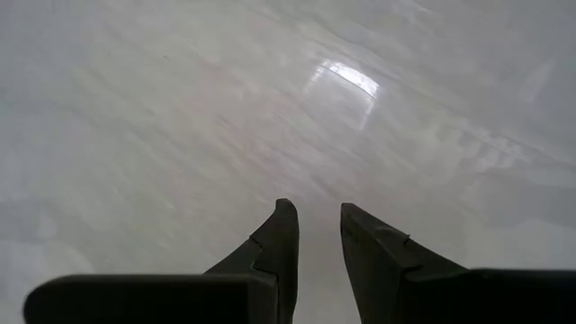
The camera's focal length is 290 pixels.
What's the distance to the point at (190, 87) from the camera position?
Answer: 182 millimeters.
dist the point at (190, 87) to the point at (472, 254)?
Answer: 186 millimeters.
I want to know how far the point at (316, 14) is from the camera.
Answer: 168 millimeters.
what depth is the point at (318, 81) at
Answer: 166 millimeters.
For this image, is the point at (472, 254) less than 330 millimeters away from the camera? Return a boolean.
Answer: True
What distance separates the point at (64, 224) from the camera?
Answer: 199 millimeters.
Report the point-to-point distance between the point at (318, 81) and the point at (229, 140).
Answer: 64 millimeters.
Are the camera and the point at (229, 140) less than 100 millimeters apart? Return a boolean.
Answer: False
